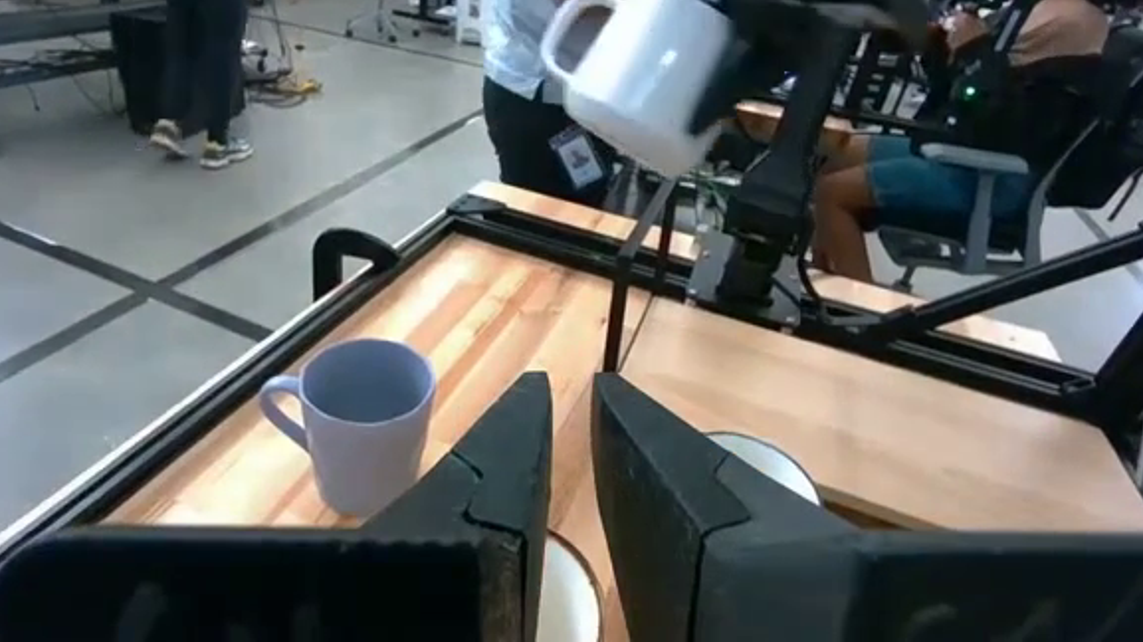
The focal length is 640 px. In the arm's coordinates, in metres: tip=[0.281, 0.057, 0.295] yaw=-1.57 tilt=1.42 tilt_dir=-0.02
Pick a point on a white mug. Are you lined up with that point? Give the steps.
White mug: at (644, 66)
Spot straight below the gripper: below the image
Error right in the image ≈ 0.062 m
Error up in the image ≈ 0.312 m
Image right, in the arm's axes = (cos(yaw), sin(yaw)) = (cos(-1.57), sin(-1.57)) = (0.001, -1.000)
Image up, in the arm's axes = (-sin(yaw), cos(yaw)) = (1.000, 0.001)
Move = error right × image right + error up × image up = 0.062 × (0.001, -1.000) + 0.312 × (1.000, 0.001) = (0.312, -0.062) m
Goal = tip + move = (0.281, 0.057) + (0.312, -0.062) = (0.593, -0.005) m
Distance to move = √(0.312² + (-0.062)²) = 0.318 m
Lined up (within 0.02 m)? 0.318 ≥ 0.02, so no
